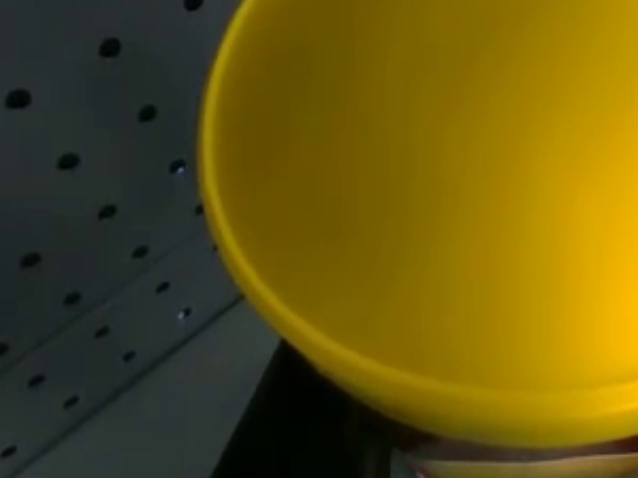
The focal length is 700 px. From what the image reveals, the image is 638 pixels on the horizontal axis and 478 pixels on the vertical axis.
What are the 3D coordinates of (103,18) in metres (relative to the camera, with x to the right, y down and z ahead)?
(-0.056, -0.060, 0.205)

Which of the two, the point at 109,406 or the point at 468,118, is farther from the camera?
the point at 109,406

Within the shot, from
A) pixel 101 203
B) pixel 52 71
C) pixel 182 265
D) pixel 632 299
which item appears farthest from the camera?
pixel 182 265

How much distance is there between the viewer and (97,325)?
10.83 inches

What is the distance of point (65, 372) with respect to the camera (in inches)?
11.01

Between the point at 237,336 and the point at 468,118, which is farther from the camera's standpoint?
the point at 237,336

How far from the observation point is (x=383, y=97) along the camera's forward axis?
0.215 feet

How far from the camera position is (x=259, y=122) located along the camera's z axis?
0.067m

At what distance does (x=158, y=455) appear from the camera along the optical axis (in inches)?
11.26

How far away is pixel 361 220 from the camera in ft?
0.199

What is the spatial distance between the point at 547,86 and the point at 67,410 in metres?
0.268

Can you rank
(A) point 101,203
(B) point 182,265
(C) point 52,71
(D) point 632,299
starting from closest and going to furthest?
(D) point 632,299
(C) point 52,71
(A) point 101,203
(B) point 182,265

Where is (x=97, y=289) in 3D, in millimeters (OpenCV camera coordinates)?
(-74, 17, 265)

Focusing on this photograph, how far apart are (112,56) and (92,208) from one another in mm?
53

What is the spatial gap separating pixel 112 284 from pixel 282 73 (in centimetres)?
21.4

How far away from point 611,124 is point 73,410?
0.896 ft

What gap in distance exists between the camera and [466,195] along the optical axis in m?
0.059

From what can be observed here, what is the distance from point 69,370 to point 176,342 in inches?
1.65

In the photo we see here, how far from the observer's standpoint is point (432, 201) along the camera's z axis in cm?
6.0

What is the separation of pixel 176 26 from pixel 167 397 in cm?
14.9

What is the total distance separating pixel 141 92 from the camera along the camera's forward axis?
0.227 m

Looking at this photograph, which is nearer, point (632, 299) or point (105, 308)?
point (632, 299)

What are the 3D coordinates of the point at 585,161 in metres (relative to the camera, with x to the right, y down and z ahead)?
(0.023, -0.007, 0.058)
